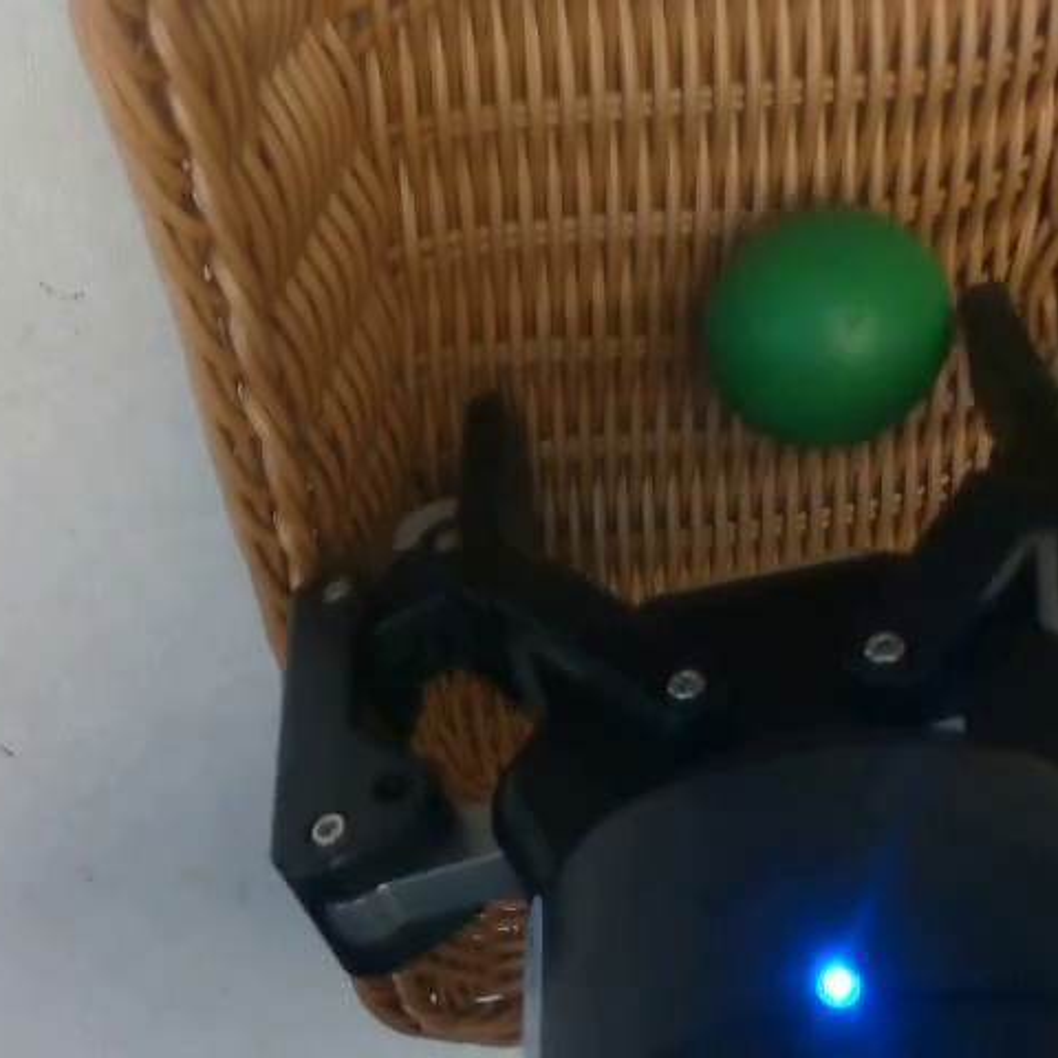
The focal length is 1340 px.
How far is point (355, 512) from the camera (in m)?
0.25
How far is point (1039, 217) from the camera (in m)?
0.27
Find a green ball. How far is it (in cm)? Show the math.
Position in the image: (829, 307)
Edges: (827, 210), (827, 444)
Size in the image = 444 − 210 = 234 px
Real size ≈ 4.3 cm
Depth = focal length × real size ÷ size in the image = 1340 × 4.3 ÷ 234 = 24.6 cm
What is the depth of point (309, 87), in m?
0.22
